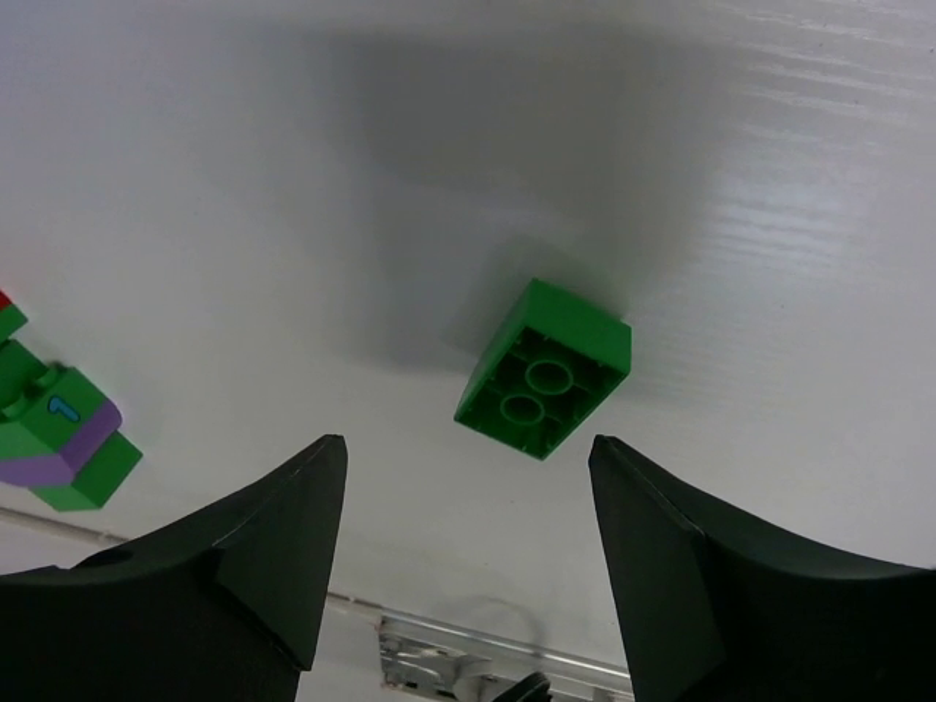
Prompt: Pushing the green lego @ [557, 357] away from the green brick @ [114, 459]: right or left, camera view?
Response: Right.

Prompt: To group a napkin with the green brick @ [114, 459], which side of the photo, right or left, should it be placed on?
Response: Left.

